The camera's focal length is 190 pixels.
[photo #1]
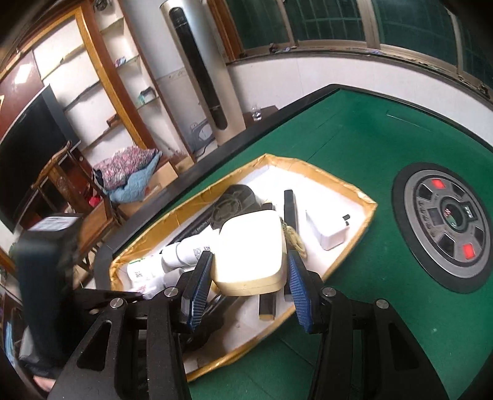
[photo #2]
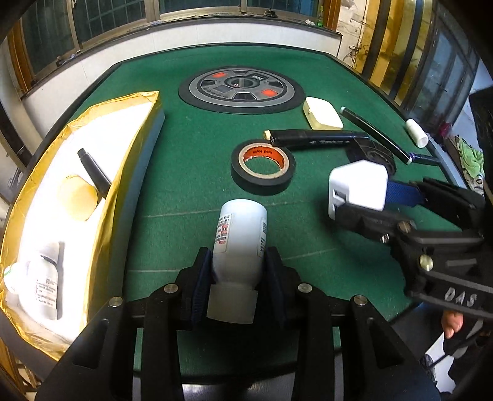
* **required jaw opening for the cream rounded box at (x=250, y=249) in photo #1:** 43 millimetres.
